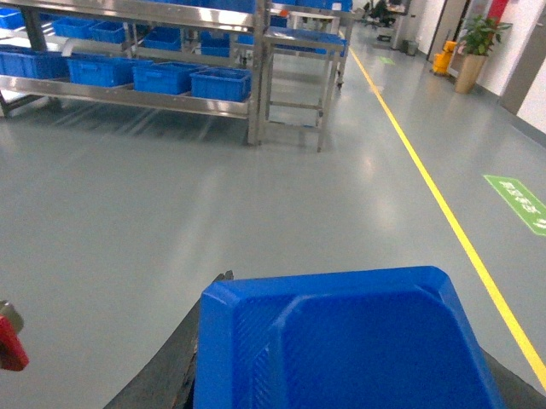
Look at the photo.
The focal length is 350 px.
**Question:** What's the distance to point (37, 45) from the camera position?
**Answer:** About 2.8 metres from the camera.

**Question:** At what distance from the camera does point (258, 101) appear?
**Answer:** Around 2.5 metres.

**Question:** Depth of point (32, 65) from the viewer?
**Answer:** Somewhere near 2.3 metres.

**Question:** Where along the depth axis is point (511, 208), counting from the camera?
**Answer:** The camera is 2.2 metres from point (511, 208).

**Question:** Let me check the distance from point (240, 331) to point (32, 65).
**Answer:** Around 2.9 metres, point to point.

